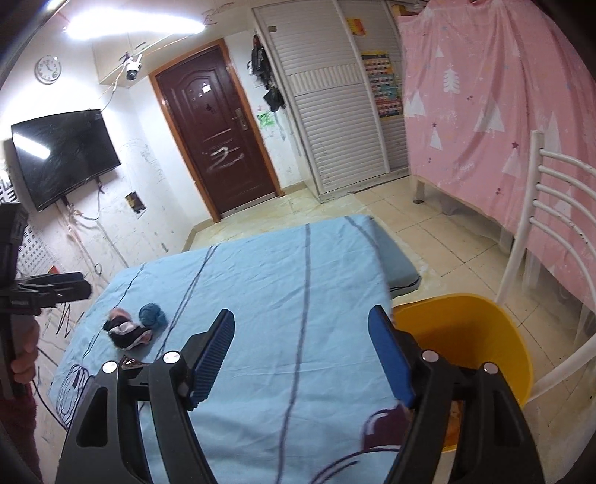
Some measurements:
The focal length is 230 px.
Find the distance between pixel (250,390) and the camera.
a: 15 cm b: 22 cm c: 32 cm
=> a: 15 cm
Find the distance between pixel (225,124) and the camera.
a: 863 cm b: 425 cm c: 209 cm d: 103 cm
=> c: 209 cm
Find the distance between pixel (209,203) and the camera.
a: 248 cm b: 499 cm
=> a: 248 cm
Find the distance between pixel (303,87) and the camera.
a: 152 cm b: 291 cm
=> a: 152 cm
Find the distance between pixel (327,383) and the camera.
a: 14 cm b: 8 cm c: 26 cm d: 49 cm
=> a: 14 cm
